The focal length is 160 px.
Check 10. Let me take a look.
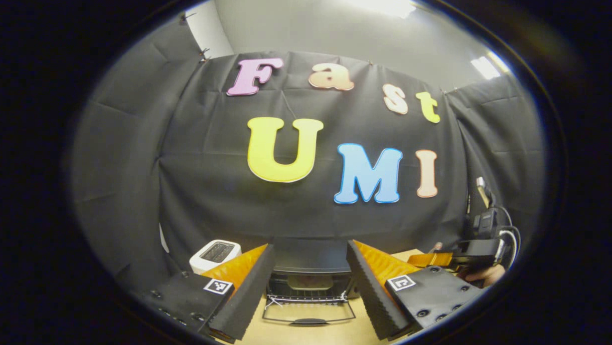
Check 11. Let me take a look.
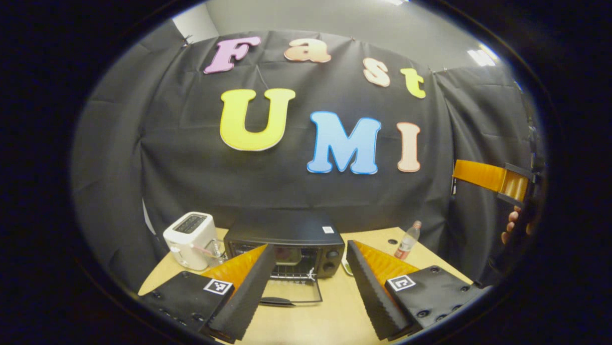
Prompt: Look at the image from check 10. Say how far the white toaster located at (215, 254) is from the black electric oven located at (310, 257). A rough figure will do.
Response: 33 centimetres

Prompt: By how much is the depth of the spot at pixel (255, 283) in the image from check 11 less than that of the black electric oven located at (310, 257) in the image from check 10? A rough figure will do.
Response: 36 centimetres

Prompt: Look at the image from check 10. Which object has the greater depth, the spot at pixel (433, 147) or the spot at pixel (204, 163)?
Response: the spot at pixel (433, 147)

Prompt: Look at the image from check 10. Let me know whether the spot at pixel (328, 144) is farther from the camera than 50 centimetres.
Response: yes

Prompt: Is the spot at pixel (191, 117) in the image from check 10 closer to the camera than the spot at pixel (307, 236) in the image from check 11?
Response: no

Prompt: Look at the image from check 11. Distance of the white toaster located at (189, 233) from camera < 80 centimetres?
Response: yes

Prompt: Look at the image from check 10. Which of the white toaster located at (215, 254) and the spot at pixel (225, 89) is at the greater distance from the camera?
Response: the spot at pixel (225, 89)

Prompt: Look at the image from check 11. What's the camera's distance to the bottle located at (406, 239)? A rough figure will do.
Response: 46 centimetres

